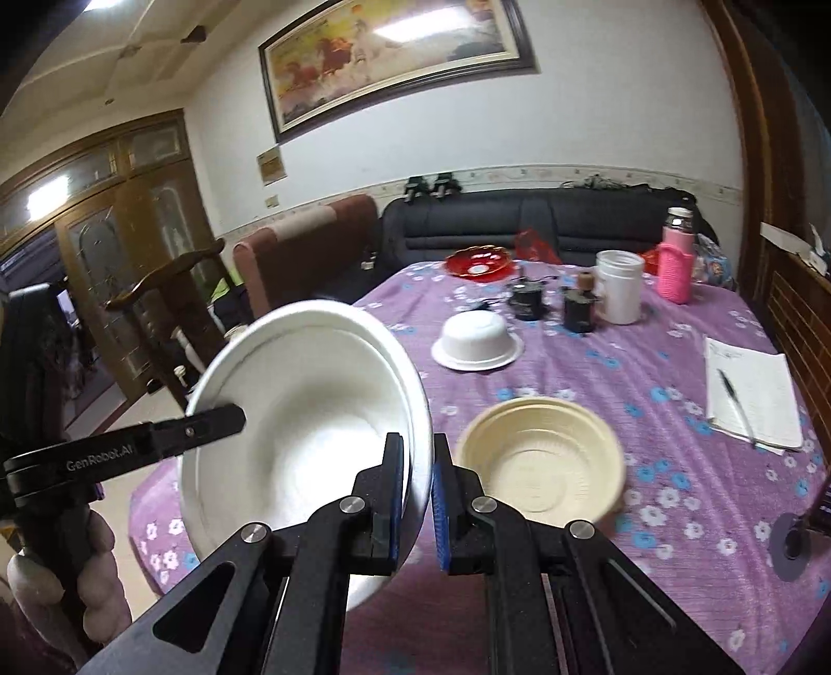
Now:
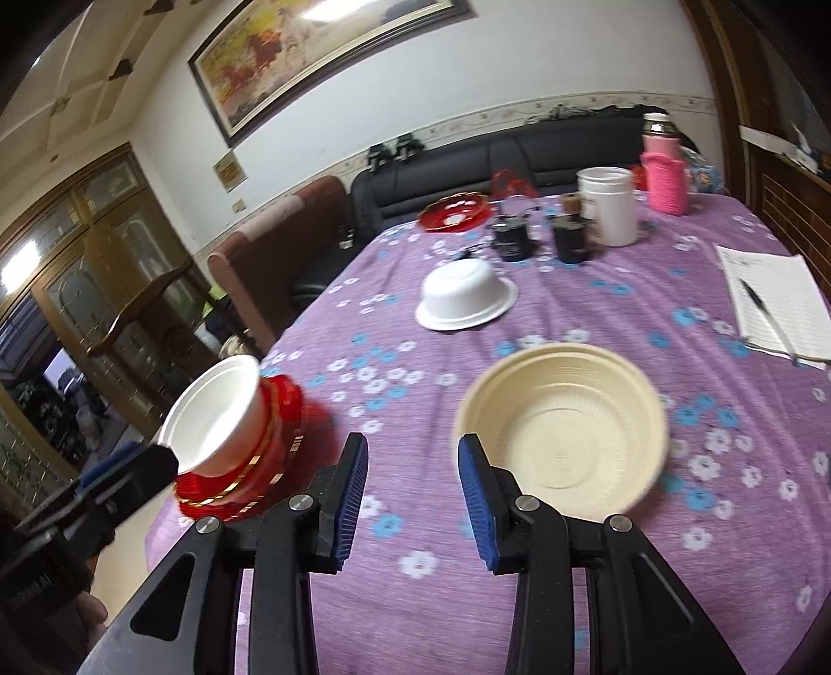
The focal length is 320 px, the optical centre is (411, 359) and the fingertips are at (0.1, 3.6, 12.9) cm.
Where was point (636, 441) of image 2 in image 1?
[598, 485]
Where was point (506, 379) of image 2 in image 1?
[500, 419]
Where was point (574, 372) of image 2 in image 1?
[557, 422]
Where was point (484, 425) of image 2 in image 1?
[477, 453]
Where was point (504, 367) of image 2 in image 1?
[500, 409]
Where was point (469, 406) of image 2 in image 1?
[467, 435]
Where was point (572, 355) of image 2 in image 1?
[558, 409]
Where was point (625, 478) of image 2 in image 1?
[583, 512]
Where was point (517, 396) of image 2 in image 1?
[507, 435]
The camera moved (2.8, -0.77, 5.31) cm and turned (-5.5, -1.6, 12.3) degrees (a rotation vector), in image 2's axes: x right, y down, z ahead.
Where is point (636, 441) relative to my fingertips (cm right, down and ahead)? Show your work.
Match in image 1: (598, 485)
Lens distortion: too large to triangulate
Depth ≈ 17.5 cm
Right of the camera ≈ 15.6 cm
Down from the camera ≈ 5.6 cm
Offset = (right, down, depth) − fingertips = (15.6, 5.6, 17.5) − (0.1, 3.6, 12.9) = (15.5, 2.0, 4.6) cm
Would the fingertips close on that exact spot? no
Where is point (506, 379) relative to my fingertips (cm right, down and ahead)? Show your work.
Match in image 1: (500, 419)
Lens distortion: too large to triangulate
Depth ≈ 23.8 cm
Right of the camera ≈ 7.3 cm
Down from the camera ≈ 1.6 cm
Offset = (right, down, depth) − fingertips = (7.3, 1.6, 23.8) − (0.1, 3.6, 12.9) = (7.2, -2.0, 10.9) cm
Would the fingertips close on that exact spot? no
